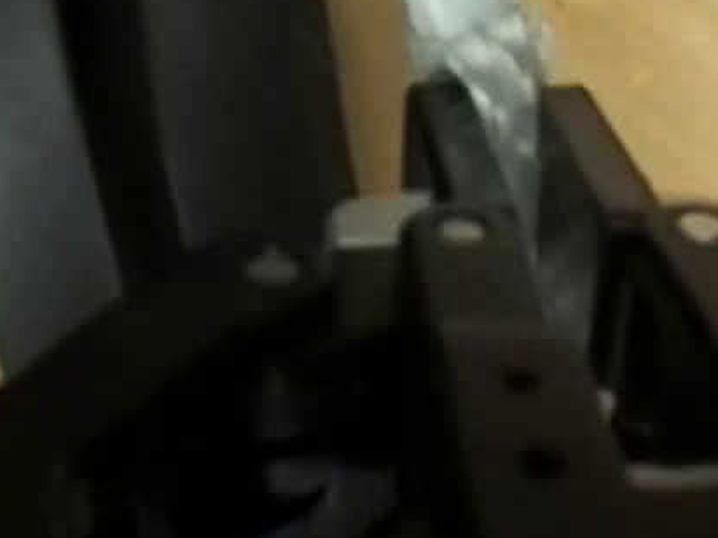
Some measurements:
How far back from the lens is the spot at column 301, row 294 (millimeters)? 116
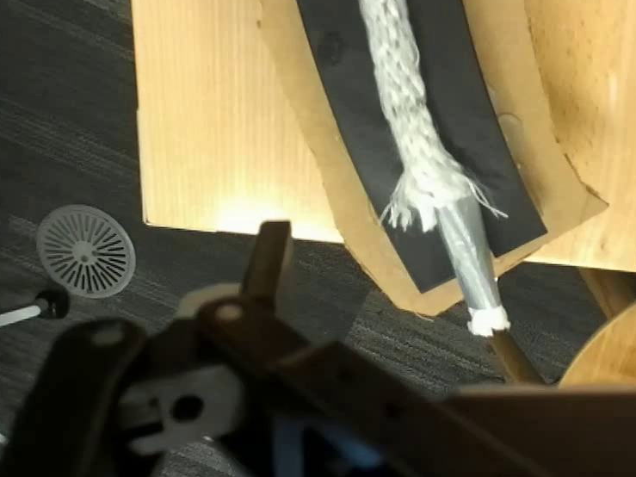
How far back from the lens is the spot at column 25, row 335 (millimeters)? 1516
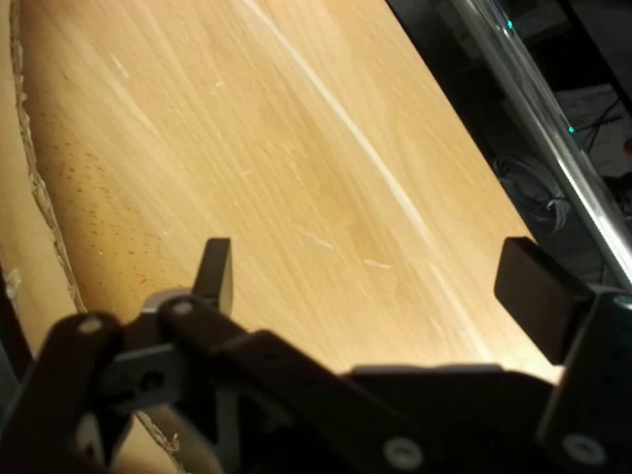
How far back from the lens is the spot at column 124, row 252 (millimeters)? 324
